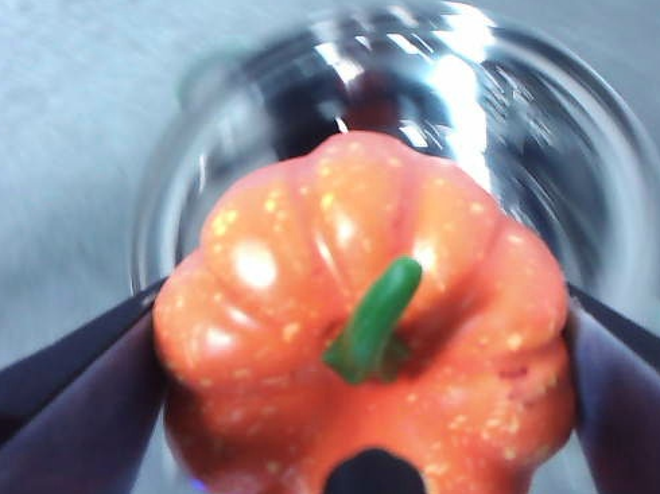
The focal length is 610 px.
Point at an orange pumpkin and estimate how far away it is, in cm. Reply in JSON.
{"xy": [368, 353], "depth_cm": 8.3}
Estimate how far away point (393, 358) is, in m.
0.091
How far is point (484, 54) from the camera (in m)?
0.315
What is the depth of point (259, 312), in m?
0.088
